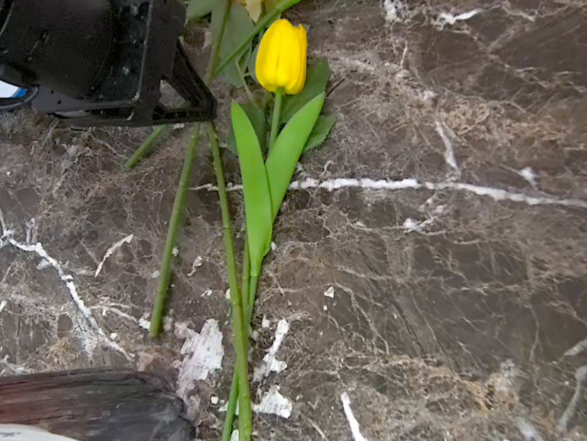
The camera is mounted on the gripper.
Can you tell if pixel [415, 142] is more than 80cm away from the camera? no
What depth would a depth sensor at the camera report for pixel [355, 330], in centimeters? 27.9
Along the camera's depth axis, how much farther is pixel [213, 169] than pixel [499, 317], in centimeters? 11.9
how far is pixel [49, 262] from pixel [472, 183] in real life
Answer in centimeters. 33.5
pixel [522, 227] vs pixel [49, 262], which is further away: pixel [49, 262]
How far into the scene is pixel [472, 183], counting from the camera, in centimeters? 28.0
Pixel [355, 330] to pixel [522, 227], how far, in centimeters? 11.0
